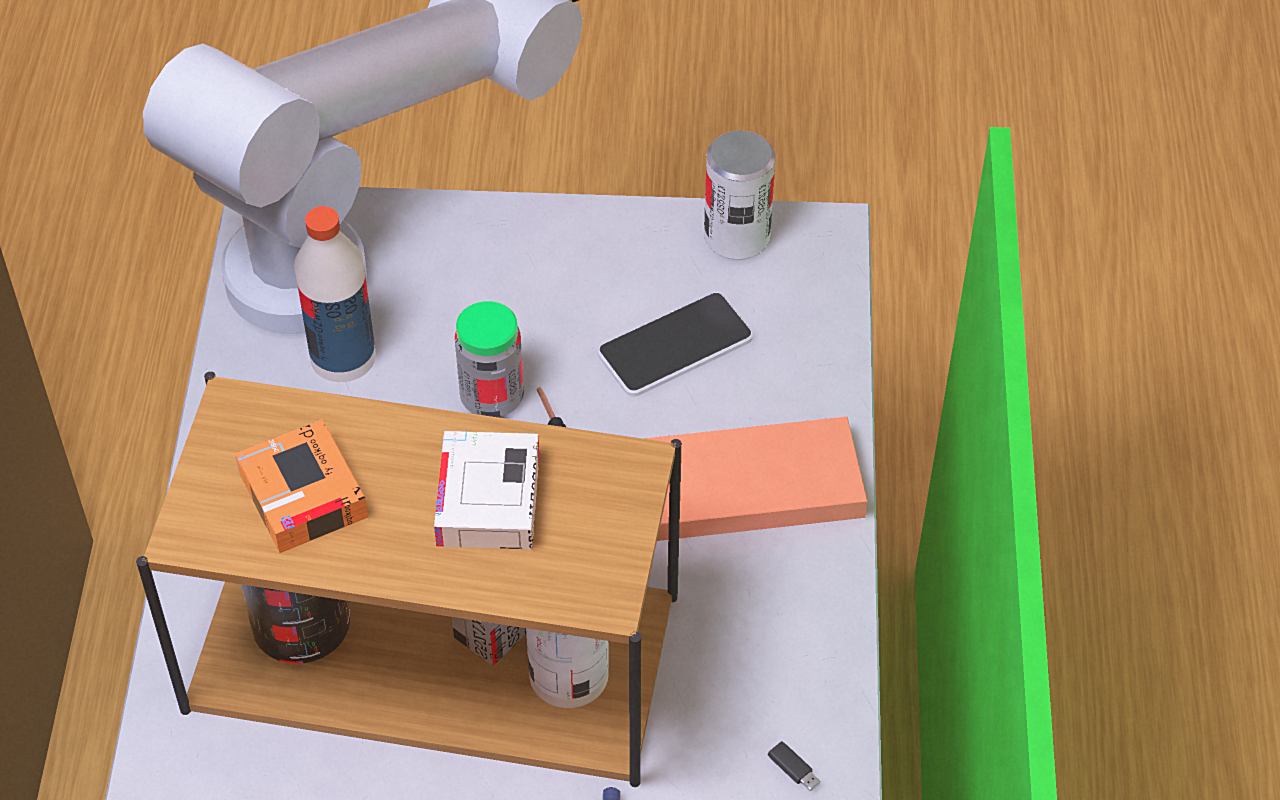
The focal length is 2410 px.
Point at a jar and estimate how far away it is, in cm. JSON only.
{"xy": [489, 359], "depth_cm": 218.9}
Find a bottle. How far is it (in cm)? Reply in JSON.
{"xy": [334, 300], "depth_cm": 219.3}
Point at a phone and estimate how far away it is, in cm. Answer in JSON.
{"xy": [674, 344], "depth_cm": 230.6}
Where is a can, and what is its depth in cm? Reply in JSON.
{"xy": [739, 194], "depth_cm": 230.2}
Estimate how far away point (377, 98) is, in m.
2.210
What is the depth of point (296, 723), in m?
2.053
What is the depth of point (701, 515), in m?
2.162
